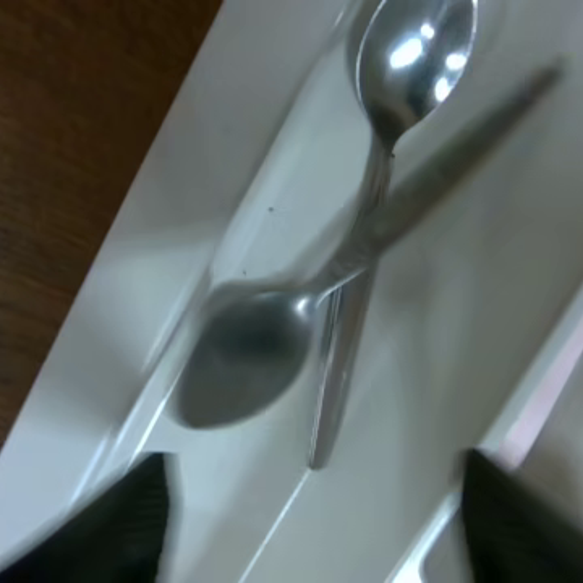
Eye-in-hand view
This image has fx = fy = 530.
Query: Do you need to move left to be aligned with the steel spoon at [250, 348]? True or false?
Result: True.
Query: Camera-to-steel spoon at [250, 348] range? Measure in inches. Number only.
Result: 6.2
